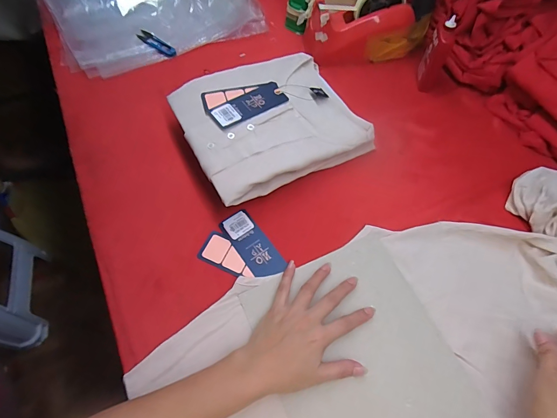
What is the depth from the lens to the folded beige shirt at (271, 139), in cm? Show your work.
Edge pixels: (193, 154), (338, 95)
Real span across the line of sight ≈ 24.3 cm
Span in the image = √((338 − 193)² + (154 − 95)²) = 157 px
Focal length ≈ 320 px
Depth = focal length × real span / span in the image = 320 × 24.3 / 157 = 49.5 cm
